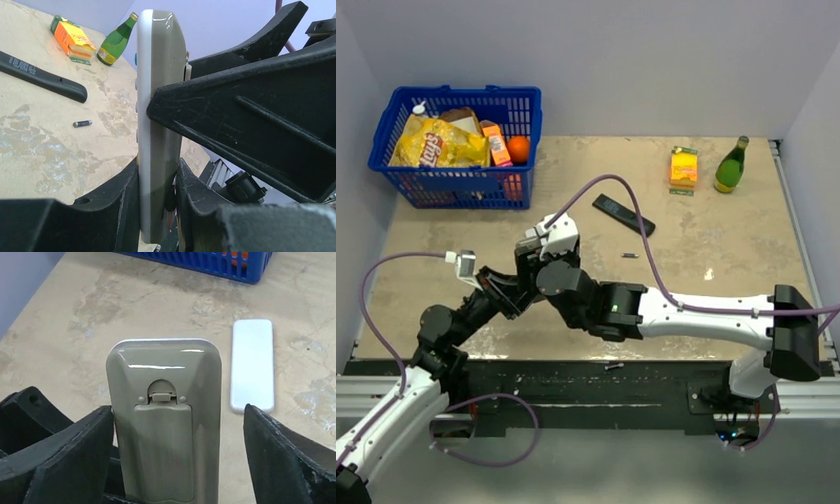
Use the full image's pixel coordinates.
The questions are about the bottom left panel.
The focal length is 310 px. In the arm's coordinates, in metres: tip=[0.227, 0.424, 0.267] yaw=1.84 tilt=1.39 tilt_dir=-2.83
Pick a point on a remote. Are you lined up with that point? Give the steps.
Remote: pixel (164, 442)
Where the gripper would land, going straight down: (176, 412)
Gap right in the picture ≈ -0.004 m
Gap up in the picture ≈ -0.017 m
Picture right, in the arm's axes = (cos(yaw), sin(yaw)) = (cos(1.84), sin(1.84)) = (-0.266, 0.964)
Picture up, in the arm's axes = (-sin(yaw), cos(yaw)) = (-0.964, -0.266)
Move = gap right × picture right + gap up × picture up = -0.004 × (-0.266, 0.964) + (-0.017) × (-0.964, -0.266) = (0.017, 0.001) m
New position = tip + move = (0.227, 0.424) + (0.017, 0.001) = (0.244, 0.425) m
Length of the move = √(0.017² + 0.001²) = 0.017 m
Lined up (within 0.02 m)? 0.017 < 0.02, so yes
